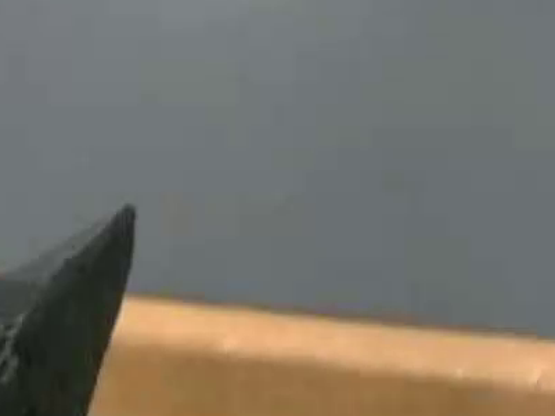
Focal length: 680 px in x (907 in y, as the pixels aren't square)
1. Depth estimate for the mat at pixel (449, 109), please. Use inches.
That's 11.6 inches.
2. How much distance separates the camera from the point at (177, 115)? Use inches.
Its depth is about 11.0 inches.
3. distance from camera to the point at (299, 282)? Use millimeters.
210 millimeters or so.
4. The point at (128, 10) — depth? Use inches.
The camera is 13.8 inches from the point at (128, 10).
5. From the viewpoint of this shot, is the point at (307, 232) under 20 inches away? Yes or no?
Yes
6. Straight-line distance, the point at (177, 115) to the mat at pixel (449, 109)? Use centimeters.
Roughly 11.7 centimeters in a straight line.
